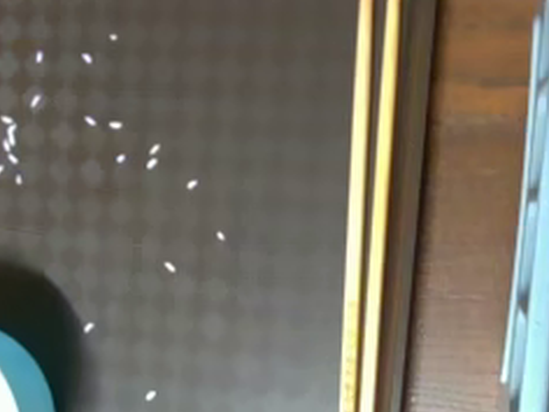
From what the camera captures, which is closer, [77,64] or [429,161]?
[429,161]

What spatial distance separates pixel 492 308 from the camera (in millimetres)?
334

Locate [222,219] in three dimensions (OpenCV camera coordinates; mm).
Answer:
(-24, 7, 372)

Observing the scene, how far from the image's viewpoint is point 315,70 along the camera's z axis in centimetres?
35.9

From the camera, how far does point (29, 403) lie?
1.224 ft

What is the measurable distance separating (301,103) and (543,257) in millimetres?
160

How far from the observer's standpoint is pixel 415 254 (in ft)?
1.131

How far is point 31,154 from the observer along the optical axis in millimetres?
404

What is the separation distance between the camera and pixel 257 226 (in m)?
0.367

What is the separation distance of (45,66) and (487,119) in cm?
22.4

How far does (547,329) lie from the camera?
233 millimetres

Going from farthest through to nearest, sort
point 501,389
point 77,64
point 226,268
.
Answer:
point 77,64 > point 226,268 > point 501,389

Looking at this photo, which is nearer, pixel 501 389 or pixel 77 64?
pixel 501 389

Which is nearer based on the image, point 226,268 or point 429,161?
point 429,161

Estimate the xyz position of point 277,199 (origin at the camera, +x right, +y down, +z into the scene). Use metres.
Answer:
(0.003, -0.003, 0.363)

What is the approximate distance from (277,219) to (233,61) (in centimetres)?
7.9

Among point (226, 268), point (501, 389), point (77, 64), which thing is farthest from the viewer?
point (77, 64)

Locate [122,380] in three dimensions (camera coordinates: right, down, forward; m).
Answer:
(-0.077, 0.090, 0.387)

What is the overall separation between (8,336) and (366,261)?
0.195m

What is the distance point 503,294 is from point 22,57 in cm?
26.9

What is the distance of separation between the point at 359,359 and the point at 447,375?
0.042 m

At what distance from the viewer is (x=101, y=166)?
0.392 meters

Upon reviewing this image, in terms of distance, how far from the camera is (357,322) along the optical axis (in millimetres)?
348
